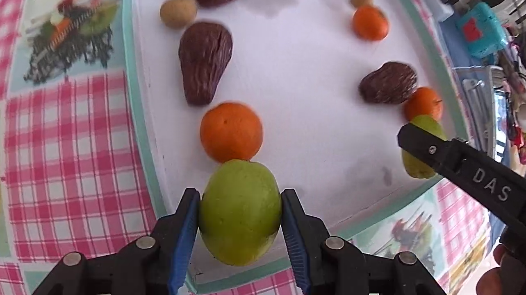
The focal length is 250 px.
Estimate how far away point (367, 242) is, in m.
0.163
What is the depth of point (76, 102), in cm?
14.7
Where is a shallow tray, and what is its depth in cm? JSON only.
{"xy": [299, 63], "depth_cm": 18.4}
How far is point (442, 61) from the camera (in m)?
0.197
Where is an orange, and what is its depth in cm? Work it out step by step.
Location: (231, 129)
Edge pixels: (199, 134), (262, 128)
Apparent span = √((262 - 199)² + (134 - 128)²) = 63 px
Real span ≈ 3.4 cm
Distance from the camera = focal length × real span / apparent span = 250 × 3.4 / 63 = 13.5 cm
